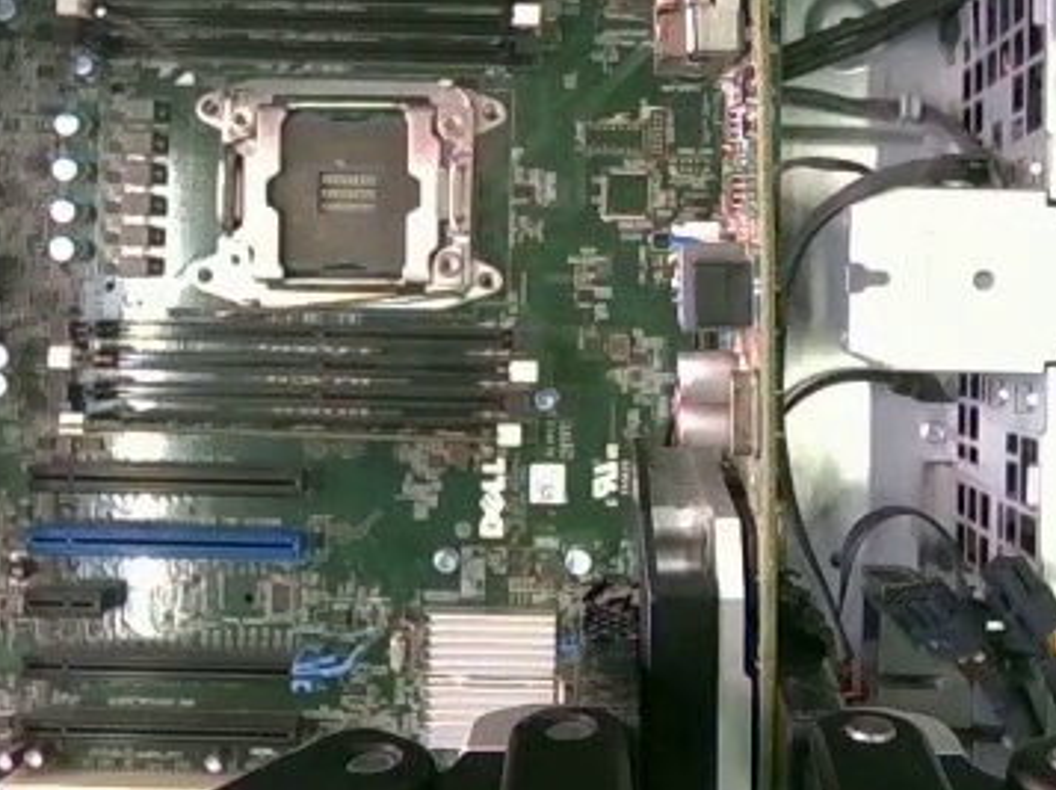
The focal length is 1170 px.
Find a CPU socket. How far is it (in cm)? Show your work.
Location: (344, 181)
Edges: (221, 192), (473, 197)
Apparent size = sqrt((473 - 221)^2 + (197 - 192)^2) = 252 px
Real size ≈ 8.3 cm
Distance from the camera = focal length * real size / apparent size = 1170 * 8.3 / 252 = 38.5 cm
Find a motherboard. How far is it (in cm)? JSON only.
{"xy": [326, 247], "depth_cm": 38.4}
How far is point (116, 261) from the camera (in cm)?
38.5
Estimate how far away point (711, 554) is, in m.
0.132
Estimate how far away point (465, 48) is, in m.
0.387
